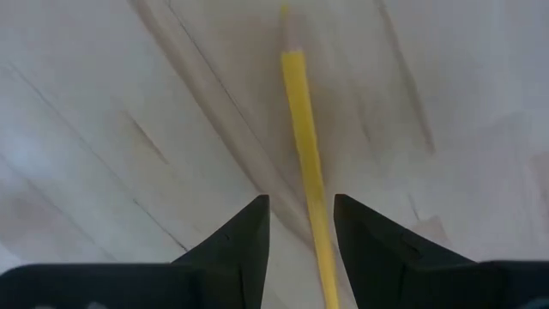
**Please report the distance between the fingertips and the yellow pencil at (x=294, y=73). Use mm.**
roughly 49 mm

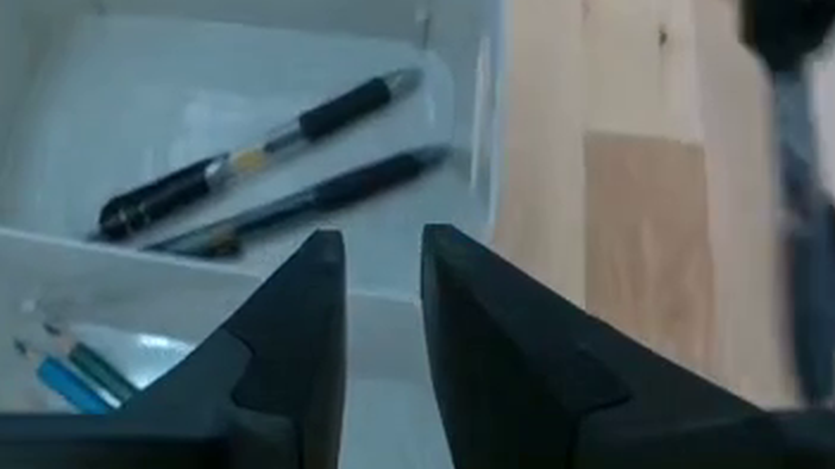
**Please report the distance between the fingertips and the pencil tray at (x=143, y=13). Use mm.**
roughly 253 mm

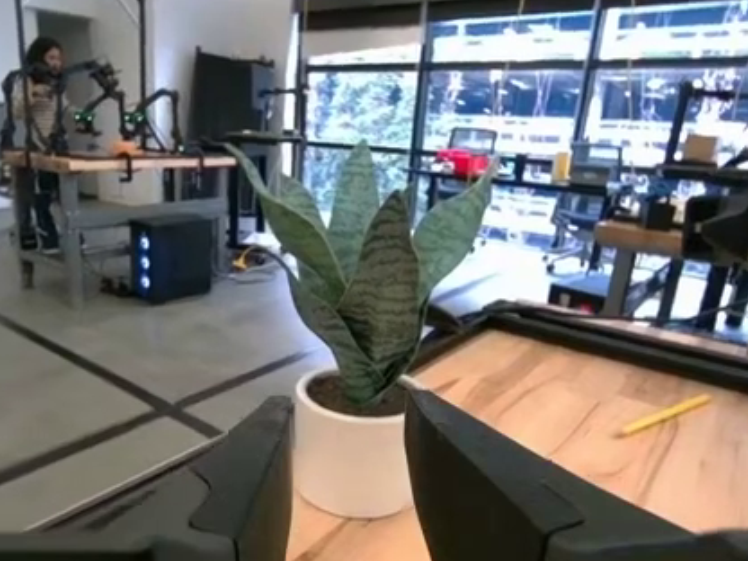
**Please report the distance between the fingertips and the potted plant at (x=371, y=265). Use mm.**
roughly 219 mm

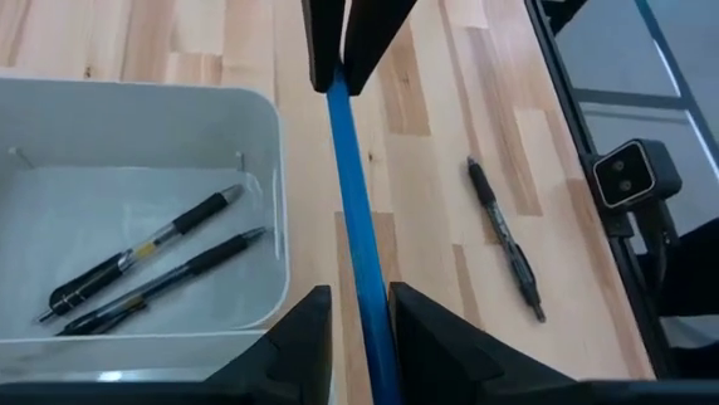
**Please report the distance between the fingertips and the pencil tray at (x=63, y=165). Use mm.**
roughly 264 mm

